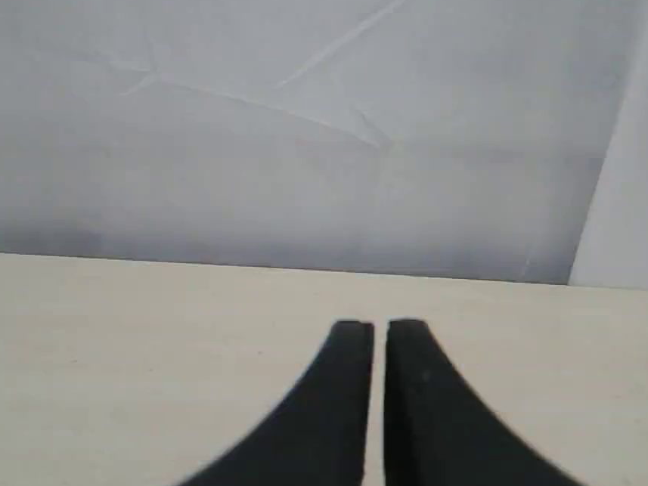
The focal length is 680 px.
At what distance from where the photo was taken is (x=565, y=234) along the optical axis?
0.76m

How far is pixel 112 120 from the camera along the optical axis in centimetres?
71.3

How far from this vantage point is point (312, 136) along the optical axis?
71.9 centimetres

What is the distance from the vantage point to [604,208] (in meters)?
0.74

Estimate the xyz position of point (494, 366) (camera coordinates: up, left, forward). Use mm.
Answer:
(-105, -144, 570)

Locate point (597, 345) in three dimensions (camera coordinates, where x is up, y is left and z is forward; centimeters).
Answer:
(-9.5, -25.3, 61.6)

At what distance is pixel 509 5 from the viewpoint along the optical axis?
659mm

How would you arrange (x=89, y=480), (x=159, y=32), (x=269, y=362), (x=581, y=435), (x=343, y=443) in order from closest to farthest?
1. (x=343, y=443)
2. (x=89, y=480)
3. (x=581, y=435)
4. (x=269, y=362)
5. (x=159, y=32)

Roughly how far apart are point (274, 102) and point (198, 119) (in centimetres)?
8.1

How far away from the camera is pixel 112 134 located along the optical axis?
719mm

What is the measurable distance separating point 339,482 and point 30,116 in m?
0.73

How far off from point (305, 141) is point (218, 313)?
212 millimetres

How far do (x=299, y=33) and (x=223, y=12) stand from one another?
0.249 feet

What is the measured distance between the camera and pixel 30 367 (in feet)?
1.72

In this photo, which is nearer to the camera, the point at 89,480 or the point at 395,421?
the point at 395,421

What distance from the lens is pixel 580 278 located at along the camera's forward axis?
771mm

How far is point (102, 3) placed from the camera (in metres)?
0.67

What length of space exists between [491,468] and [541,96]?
68.3 cm

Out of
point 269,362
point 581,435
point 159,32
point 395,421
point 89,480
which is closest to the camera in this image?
point 395,421

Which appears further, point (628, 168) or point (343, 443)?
point (628, 168)

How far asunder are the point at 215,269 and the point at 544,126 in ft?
1.25

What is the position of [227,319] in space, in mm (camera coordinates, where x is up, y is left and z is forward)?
(-68, 85, 614)

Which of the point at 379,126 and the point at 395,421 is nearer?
the point at 395,421
